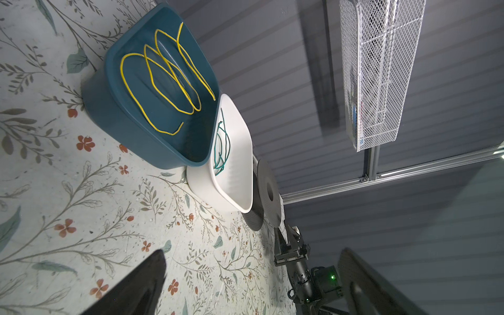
Between the basket @ 380,24 and the teal bin @ 114,112, the object the gripper's fingertips would have to travel a shorter distance to reach is the teal bin.
Decreasing the gripper's distance from the white bin @ 212,186 requires a lateral move to the left.
the white bin @ 212,186 is the destination; in depth from the camera, the teal bin @ 114,112 goes farther
Toward the white bin @ 212,186, the teal bin @ 114,112 must move in the image in this vertical direction: down.
